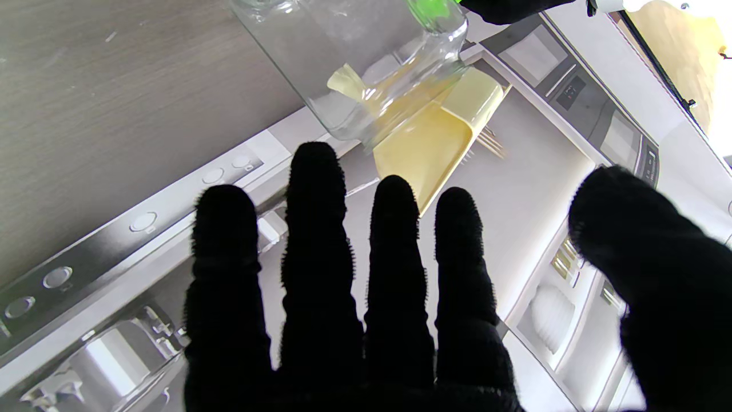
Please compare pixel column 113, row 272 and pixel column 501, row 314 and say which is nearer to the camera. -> pixel column 113, row 272
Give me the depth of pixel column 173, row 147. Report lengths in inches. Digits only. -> 13.5
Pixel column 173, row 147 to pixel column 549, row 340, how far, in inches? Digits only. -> 24.1
